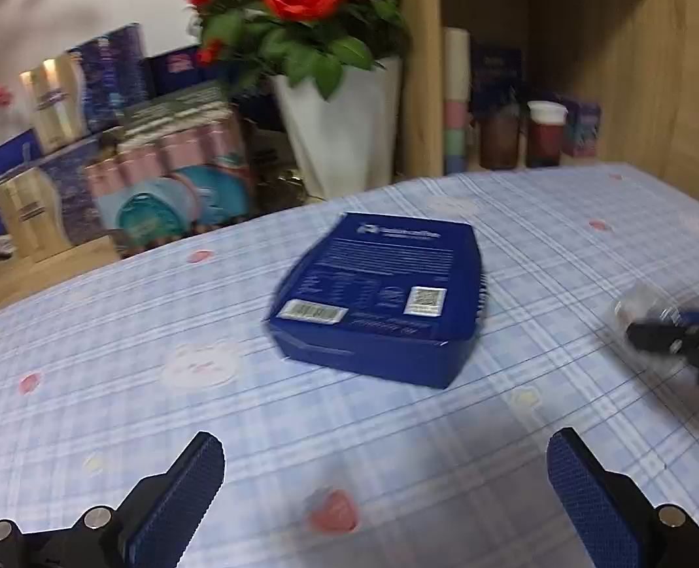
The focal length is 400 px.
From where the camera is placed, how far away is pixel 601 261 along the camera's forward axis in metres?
0.338

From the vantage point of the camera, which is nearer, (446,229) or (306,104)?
(446,229)

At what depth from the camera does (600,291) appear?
0.992 ft

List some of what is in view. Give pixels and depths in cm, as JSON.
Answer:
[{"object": "tabletop", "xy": [57, 406], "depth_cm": 25.5}, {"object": "dark blue box", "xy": [378, 294], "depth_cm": 26.3}]

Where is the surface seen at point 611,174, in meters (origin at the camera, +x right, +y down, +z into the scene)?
(0.421, -0.190, 0.539)

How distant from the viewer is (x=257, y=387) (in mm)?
258

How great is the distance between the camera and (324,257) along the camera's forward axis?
302 mm

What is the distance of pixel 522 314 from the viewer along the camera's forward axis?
0.951 ft

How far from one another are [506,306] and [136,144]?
0.540 metres

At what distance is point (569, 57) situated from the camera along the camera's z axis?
0.648 m

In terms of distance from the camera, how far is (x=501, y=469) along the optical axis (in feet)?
0.618

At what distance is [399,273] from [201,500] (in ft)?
0.697

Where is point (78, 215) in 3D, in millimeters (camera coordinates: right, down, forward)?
(-455, -123, 556)

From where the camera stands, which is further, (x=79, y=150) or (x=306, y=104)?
(x=79, y=150)

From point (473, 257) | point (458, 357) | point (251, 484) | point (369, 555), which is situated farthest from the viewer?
point (473, 257)

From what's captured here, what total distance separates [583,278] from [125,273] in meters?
0.478

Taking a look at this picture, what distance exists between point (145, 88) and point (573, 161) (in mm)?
767

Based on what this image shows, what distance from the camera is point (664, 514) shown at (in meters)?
0.054
